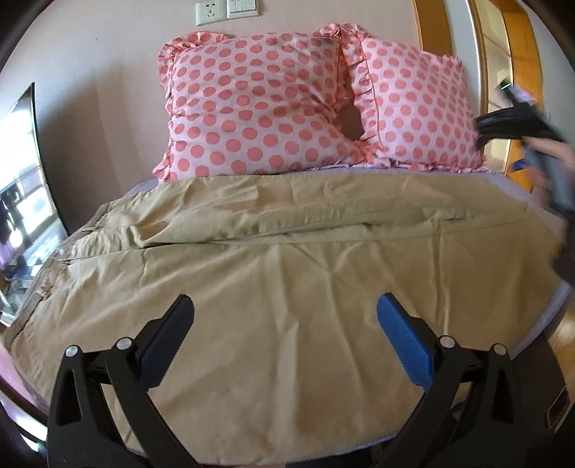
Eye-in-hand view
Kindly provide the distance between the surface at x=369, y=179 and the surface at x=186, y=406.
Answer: Around 0.411 m
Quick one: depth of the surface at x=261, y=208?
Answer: Around 0.284 m
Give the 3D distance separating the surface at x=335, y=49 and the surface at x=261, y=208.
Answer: Around 0.491 m
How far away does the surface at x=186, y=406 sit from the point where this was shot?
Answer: Around 0.102 m
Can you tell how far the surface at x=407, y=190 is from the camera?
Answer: Around 0.317 m
